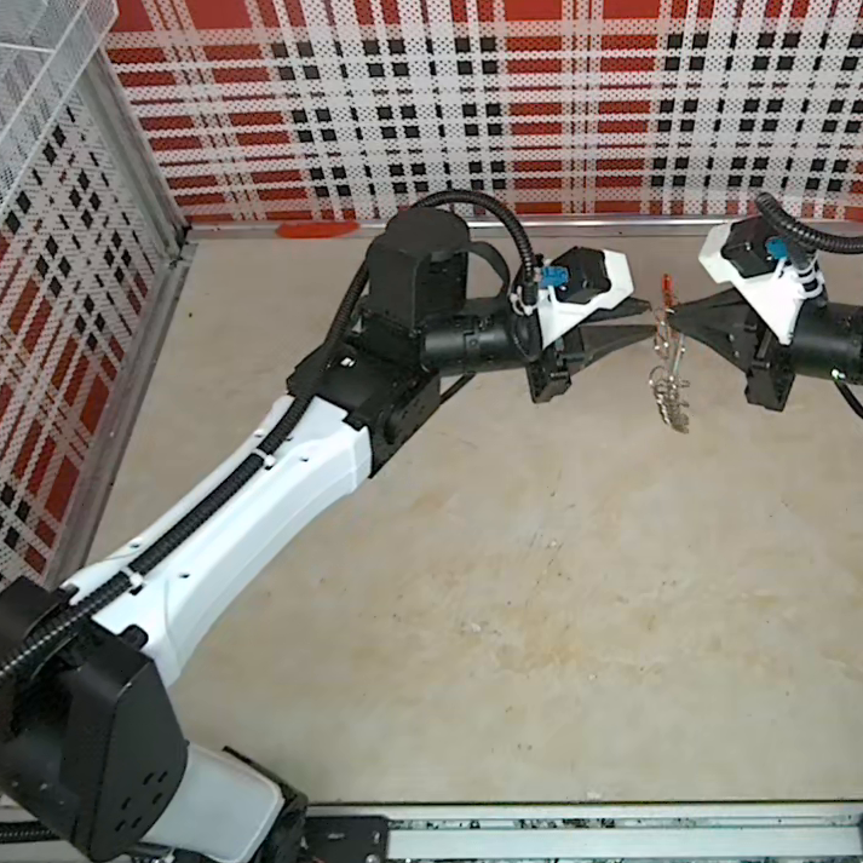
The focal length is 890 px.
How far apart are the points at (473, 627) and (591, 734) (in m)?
0.151
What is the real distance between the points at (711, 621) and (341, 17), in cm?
78.9
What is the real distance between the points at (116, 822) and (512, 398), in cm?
36.6
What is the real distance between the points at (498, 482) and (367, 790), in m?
0.327
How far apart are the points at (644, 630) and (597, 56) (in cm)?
67.0
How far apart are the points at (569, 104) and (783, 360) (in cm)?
61.7
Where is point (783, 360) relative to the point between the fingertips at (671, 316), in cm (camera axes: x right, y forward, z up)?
7.2, -6.9, -3.1
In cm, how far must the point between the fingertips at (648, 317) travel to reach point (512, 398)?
12.5
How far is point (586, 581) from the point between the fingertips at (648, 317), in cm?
34.6
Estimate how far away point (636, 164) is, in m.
1.253
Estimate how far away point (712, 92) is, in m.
1.149
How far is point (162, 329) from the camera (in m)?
1.157
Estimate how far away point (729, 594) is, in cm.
90.5
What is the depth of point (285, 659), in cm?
87.5
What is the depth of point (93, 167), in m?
1.105
